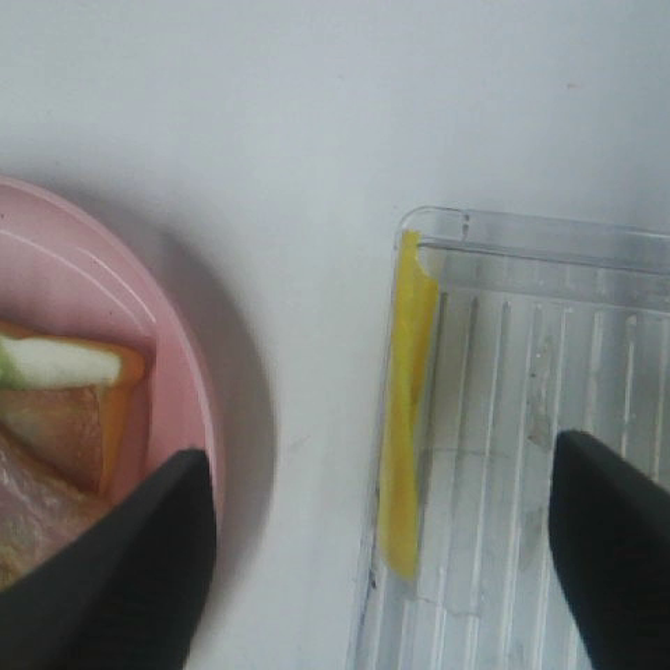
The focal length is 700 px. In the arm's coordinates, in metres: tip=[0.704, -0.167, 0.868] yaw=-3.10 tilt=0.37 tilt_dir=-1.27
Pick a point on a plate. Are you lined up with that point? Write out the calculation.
Plate: at (16, 254)
Where the gripper would land: (389, 422)
Offset right in the picture ≈ -0.140 m
Offset up in the picture ≈ 0.051 m
Picture right, in the arm's axes = (cos(yaw), sin(yaw)) = (cos(-3.10), sin(-3.10)) = (-0.999, -0.042)
Picture up, in the arm's axes = (-sin(yaw), cos(yaw)) = (0.042, -0.999)
Move = offset right × picture right + offset up × picture up = -0.140 × (-0.999, -0.042) + 0.051 × (0.042, -0.999) = (0.142, -0.045) m
New position = tip + move = (0.704, -0.167) + (0.142, -0.045) = (0.846, -0.212) m
Distance to move = √(0.142² + (-0.045)²) = 0.149 m
Lined up (within 0.02 m)? 0.149 ≥ 0.02, so no
